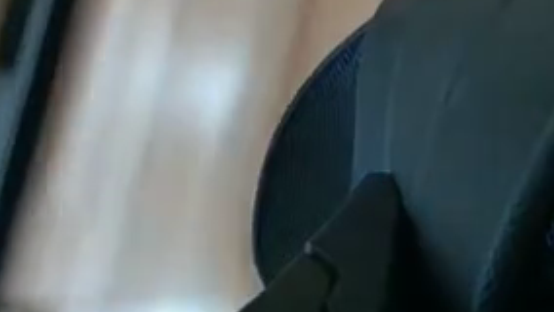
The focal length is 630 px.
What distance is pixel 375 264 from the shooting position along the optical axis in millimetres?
72

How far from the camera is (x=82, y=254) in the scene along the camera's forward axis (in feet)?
1.32

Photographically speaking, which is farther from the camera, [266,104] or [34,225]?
[34,225]

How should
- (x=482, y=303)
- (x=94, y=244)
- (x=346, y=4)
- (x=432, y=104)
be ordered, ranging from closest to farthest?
(x=482, y=303) → (x=432, y=104) → (x=346, y=4) → (x=94, y=244)

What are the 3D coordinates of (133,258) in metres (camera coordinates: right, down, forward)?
(-0.077, 0.055, 0.366)

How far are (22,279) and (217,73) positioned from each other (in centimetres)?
21.4

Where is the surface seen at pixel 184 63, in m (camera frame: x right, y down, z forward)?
(-0.051, -0.052, 0.358)

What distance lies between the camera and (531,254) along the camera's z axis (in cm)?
6.5

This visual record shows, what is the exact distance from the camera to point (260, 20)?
31.8cm

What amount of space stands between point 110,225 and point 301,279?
332 mm

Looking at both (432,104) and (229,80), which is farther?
(229,80)

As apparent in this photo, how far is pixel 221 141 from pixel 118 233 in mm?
96

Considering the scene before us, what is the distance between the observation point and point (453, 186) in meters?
0.08

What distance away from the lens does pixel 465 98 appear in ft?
0.28

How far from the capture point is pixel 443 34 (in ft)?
0.33

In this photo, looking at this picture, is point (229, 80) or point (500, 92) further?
point (229, 80)

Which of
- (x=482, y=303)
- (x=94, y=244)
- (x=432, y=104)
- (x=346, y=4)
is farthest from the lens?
(x=94, y=244)

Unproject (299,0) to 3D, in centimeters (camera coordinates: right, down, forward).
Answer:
(1.1, -7.5, 30.1)

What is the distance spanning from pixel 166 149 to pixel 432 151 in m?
0.28

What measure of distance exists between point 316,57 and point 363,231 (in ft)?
0.70

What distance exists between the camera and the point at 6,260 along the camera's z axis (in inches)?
18.33

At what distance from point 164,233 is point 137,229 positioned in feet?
0.08

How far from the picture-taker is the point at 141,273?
35.8 centimetres
